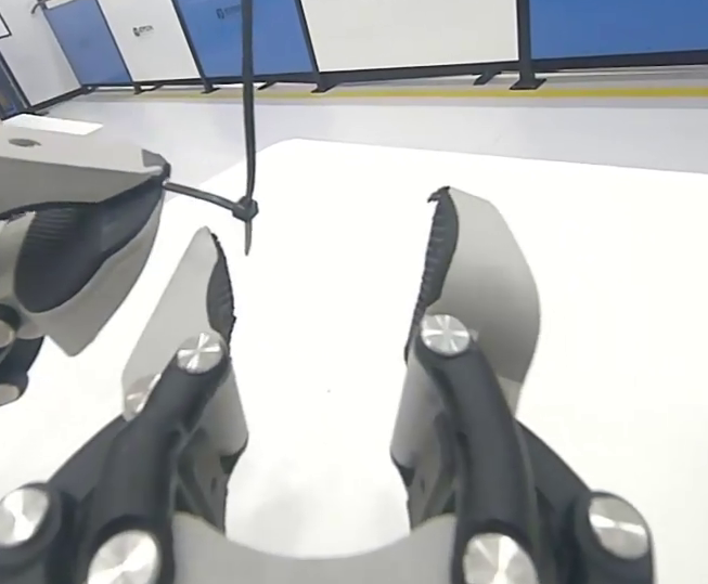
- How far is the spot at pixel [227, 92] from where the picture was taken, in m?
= 3.433
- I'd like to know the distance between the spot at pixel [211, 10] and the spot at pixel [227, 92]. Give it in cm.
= 57.1
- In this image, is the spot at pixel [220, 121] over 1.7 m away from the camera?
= Yes
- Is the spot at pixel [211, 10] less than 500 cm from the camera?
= Yes
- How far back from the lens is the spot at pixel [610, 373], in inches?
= 10.4
